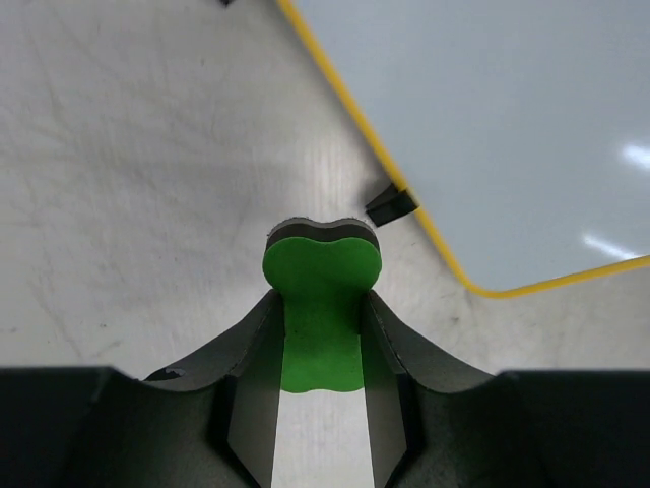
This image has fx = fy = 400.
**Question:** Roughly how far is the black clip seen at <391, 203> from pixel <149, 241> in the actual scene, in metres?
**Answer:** 0.146

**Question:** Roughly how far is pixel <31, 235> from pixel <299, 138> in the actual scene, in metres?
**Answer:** 0.165

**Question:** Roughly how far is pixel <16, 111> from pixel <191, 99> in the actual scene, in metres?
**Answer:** 0.090

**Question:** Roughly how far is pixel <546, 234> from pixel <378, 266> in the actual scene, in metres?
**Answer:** 0.128

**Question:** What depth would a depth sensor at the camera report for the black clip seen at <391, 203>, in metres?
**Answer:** 0.229

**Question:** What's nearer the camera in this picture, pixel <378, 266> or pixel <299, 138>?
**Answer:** pixel <378, 266>

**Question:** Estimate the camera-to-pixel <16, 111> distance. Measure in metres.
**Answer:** 0.209

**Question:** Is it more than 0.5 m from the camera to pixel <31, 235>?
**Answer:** no

